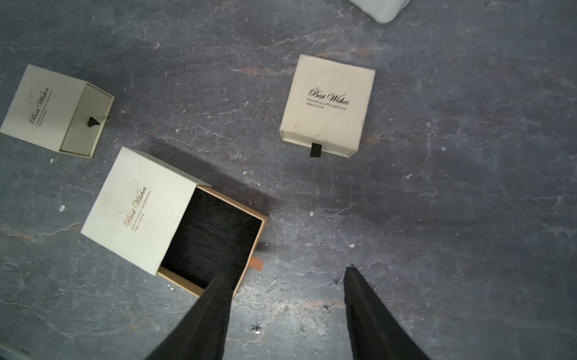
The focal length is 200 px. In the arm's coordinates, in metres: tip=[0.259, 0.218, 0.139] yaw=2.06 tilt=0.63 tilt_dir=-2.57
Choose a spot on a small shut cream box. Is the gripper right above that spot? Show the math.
Small shut cream box: pixel (328, 106)
Where the gripper would land: (292, 244)
Gap right in the image ~ 0.036 m
Gap up in the image ~ 0.131 m
Image right, in the arm's axes = (cos(yaw), sin(yaw)) = (cos(2.06), sin(2.06)) = (-0.470, 0.883)
Image up, in the arm's axes = (-sin(yaw), cos(yaw)) = (-0.883, -0.470)
Move = gap right * image right + gap up * image up = 0.036 * (-0.470, 0.883) + 0.131 * (-0.883, -0.470) = (-0.133, -0.030) m
Goal = tip + move = (0.259, 0.218) + (-0.133, -0.030) = (0.126, 0.188) m
Length of the move = sqrt((-0.133)**2 + (-0.030)**2) = 0.136 m
Lined up (within 0.02 m)? 0.136 >= 0.02, so no
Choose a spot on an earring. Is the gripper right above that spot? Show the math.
Earring: pixel (256, 330)
Where the gripper would land: (292, 244)
Gap right in the image ~ -0.039 m
Gap up in the image ~ -0.084 m
Image right, in the arm's axes = (cos(yaw), sin(yaw)) = (cos(2.06), sin(2.06)) = (-0.470, 0.883)
Image up, in the arm's axes = (-sin(yaw), cos(yaw)) = (-0.883, -0.470)
Move = gap right * image right + gap up * image up = -0.039 * (-0.470, 0.883) + (-0.084) * (-0.883, -0.470) = (0.093, 0.005) m
Goal = tip + move = (0.259, 0.218) + (0.093, 0.005) = (0.352, 0.223) m
Length of the move = sqrt(0.093**2 + 0.005**2) = 0.093 m
Lined up (within 0.02 m)? 0.093 >= 0.02, so no
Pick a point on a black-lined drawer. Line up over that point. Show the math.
Black-lined drawer: pixel (215, 237)
Where the gripper would land: (292, 244)
Gap right in the image ~ -0.081 m
Gap up in the image ~ 0.008 m
Image right, in the arm's axes = (cos(yaw), sin(yaw)) = (cos(2.06), sin(2.06)) = (-0.470, 0.883)
Image up, in the arm's axes = (-sin(yaw), cos(yaw)) = (-0.883, -0.470)
Move = gap right * image right + gap up * image up = -0.081 * (-0.470, 0.883) + 0.008 * (-0.883, -0.470) = (0.031, -0.075) m
Goal = tip + move = (0.259, 0.218) + (0.031, -0.075) = (0.290, 0.143) m
Length of the move = sqrt(0.031**2 + (-0.075)**2) = 0.081 m
Lined up already (within 0.02 m)? 0.081 >= 0.02, so no
